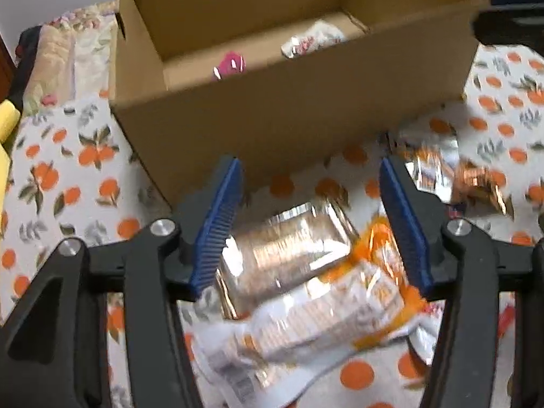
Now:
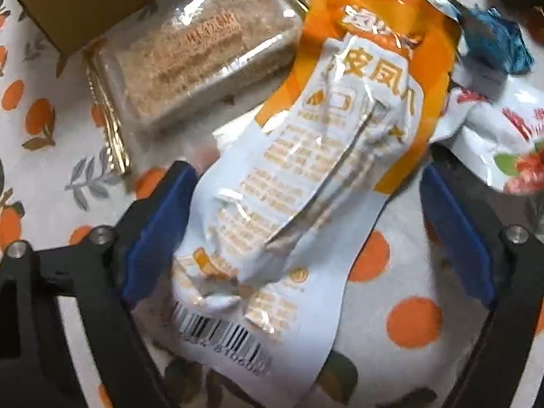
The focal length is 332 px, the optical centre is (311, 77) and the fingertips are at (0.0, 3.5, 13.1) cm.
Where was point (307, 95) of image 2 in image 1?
[339, 286]
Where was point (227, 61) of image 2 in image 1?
[302, 264]
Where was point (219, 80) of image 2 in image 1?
[297, 277]
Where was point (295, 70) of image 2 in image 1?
[339, 269]
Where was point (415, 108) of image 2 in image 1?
[392, 314]
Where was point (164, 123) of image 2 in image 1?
[259, 294]
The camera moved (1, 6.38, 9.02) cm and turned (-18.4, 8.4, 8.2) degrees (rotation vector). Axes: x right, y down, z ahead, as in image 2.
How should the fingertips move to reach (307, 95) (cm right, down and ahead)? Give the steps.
Match in image 1: (339, 286)
Lens distortion: too large to triangulate
Estimated depth ≈ 11.3 cm
Right of the camera = (x - centre x) * depth / focal length = (307 - 311) * 11.3 / 332 = -0.1 cm
Down from the camera = (y - centre y) * depth / focal length = (95 - 77) * 11.3 / 332 = 0.6 cm
Offset = (right, down, depth) - fingertips = (-0.1, 0.6, 11.3) - (0.0, 3.5, 13.1) = (-0.1, -2.9, -1.8) cm
If I closed now, would that point be between the fingertips? no
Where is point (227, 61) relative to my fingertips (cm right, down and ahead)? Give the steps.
Match in image 1: (302, 264)
Lens distortion: too large to triangulate
Estimated depth ≈ 12.7 cm
Right of the camera = (x - centre x) * depth / focal length = (227 - 311) * 12.7 / 332 = -3.2 cm
Down from the camera = (y - centre y) * depth / focal length = (61 - 77) * 12.7 / 332 = -0.6 cm
Offset = (right, down, depth) - fingertips = (-3.2, -0.6, 12.7) - (0.0, 3.5, 13.1) = (-3.2, -4.1, -0.4) cm
If I closed now, would that point be between the fingertips? no
